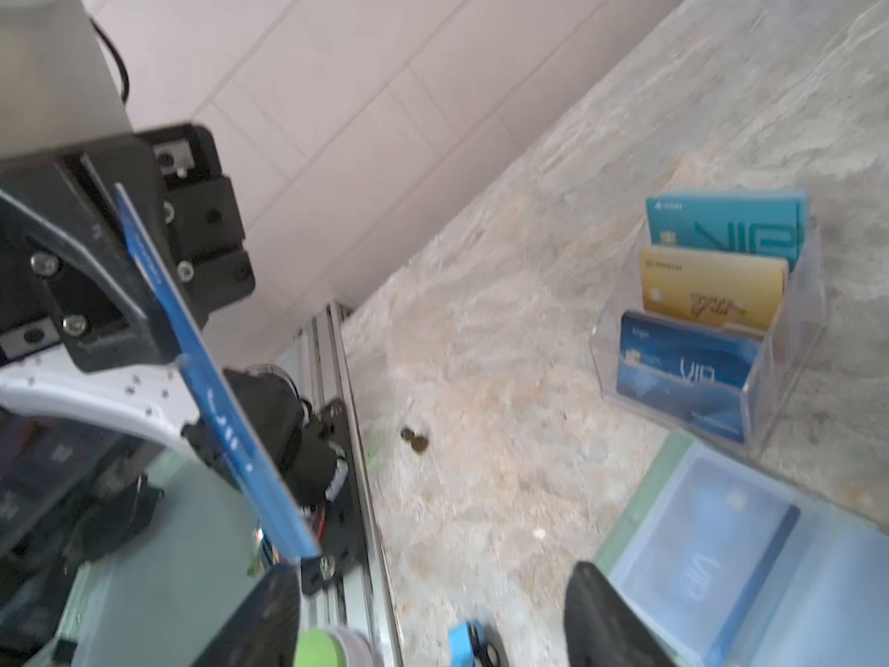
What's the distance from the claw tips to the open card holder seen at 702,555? Around 232 millimetres to the open card holder seen at 702,555.
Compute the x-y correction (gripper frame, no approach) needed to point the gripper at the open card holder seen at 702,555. To line the gripper up with the open card holder seen at 702,555 in its own frame, it should move 150 millimetres right and 135 millimetres down.
